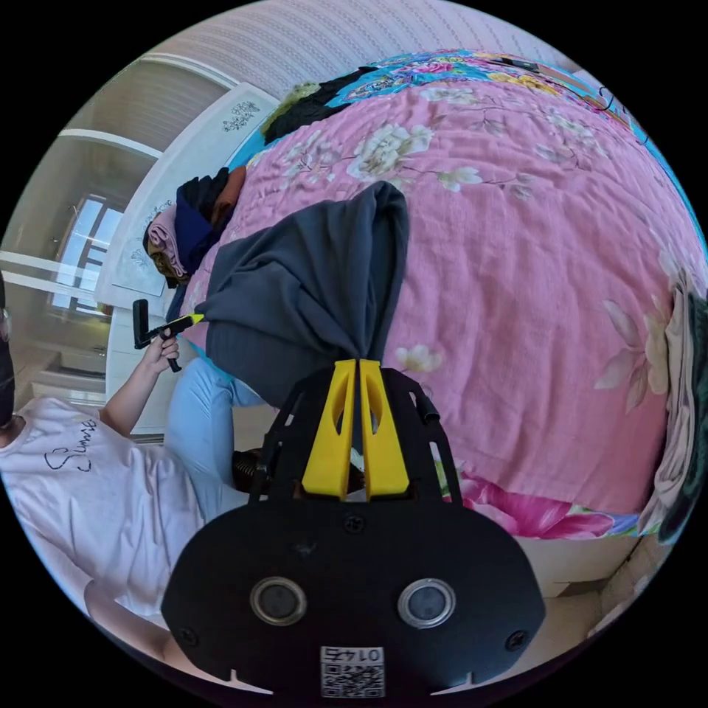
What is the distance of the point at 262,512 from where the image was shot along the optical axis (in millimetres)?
45

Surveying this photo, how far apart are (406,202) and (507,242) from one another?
11.8 centimetres

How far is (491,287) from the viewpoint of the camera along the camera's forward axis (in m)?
0.142

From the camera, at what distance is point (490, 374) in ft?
0.461

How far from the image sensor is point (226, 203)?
43.5cm

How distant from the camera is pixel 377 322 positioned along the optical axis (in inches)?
7.23

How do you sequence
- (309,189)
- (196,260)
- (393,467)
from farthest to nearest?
(196,260)
(309,189)
(393,467)

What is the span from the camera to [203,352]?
1.602ft

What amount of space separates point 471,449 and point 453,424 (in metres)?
0.028

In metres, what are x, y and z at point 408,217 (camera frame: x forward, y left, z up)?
(0.179, -0.054, 0.148)

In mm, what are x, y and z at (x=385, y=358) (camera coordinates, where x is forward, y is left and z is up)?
(185, -27, 3)

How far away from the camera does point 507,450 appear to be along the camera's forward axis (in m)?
0.128

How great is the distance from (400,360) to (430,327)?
0.039 metres

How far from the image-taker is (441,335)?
6.43 inches

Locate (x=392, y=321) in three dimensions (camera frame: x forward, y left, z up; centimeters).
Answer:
(18.4, -3.4, 3.6)

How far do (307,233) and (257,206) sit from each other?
0.337m

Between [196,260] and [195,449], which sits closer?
[195,449]

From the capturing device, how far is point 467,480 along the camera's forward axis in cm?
15.1

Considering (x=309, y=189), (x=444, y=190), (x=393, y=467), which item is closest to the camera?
(x=393, y=467)

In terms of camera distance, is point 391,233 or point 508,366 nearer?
point 508,366

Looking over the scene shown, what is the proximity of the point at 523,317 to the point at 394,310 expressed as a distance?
0.361 feet

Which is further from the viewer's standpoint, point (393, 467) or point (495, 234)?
point (495, 234)
